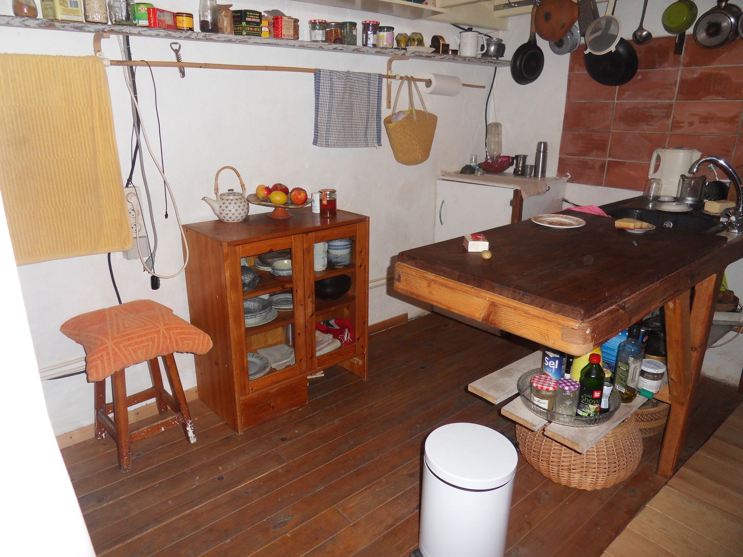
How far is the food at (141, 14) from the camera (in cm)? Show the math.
Opposite edges: (142, 2), (142, 26)
True size ≈ 8.1 cm
Size in the image = 26 - 2 = 24 px
Focal length ≈ 510 px
Distance from the camera = focal length × true size / size in the image = 510 × 8.1 / 24 = 172.1 cm
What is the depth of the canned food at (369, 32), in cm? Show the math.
Opposite edges: (370, 20), (370, 47)
True size ≈ 12.8 cm
Size in the image = 47 - 20 = 27 px
Distance from the camera = focal length × true size / size in the image = 510 × 12.8 / 27 = 241.8 cm
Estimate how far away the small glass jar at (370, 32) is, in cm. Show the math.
Opposite edges: (370, 20), (370, 47)
True size ≈ 12.8 cm
Size in the image = 47 - 20 = 27 px
Distance from the camera = focal length × true size / size in the image = 510 × 12.8 / 27 = 241.8 cm
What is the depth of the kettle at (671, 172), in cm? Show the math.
Opposite edges: (651, 157), (700, 157)
True size ≈ 24.5 cm
Size in the image = 700 - 651 = 49 px
Distance from the camera = focal length × true size / size in the image = 510 × 24.5 / 49 = 255.0 cm
